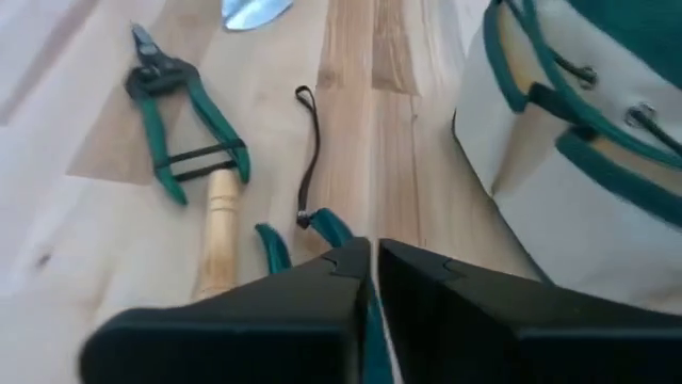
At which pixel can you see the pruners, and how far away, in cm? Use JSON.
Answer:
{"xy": [181, 128], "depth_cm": 22.4}

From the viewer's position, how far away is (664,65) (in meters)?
0.12

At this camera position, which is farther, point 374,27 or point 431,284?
point 374,27

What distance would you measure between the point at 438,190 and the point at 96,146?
21.8 cm

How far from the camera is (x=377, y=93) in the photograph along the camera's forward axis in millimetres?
272

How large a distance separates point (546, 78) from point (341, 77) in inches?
6.38

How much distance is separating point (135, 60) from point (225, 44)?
0.07 metres

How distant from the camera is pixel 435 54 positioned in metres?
0.31

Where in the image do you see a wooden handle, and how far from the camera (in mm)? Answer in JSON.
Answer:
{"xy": [218, 229], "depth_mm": 185}

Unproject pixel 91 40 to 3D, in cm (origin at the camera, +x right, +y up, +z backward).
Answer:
(-18.2, 11.2, -24.9)

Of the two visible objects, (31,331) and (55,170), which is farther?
(55,170)

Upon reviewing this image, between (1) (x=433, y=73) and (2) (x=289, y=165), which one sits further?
(1) (x=433, y=73)

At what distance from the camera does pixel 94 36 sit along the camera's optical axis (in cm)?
25.1

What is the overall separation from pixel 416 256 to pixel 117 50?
274 millimetres

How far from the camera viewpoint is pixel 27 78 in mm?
223

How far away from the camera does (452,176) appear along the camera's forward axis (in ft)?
0.80

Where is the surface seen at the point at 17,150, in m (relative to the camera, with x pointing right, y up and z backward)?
(-0.187, 0.025, -0.197)

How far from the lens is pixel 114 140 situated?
0.695ft

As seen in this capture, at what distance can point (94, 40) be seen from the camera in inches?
9.81
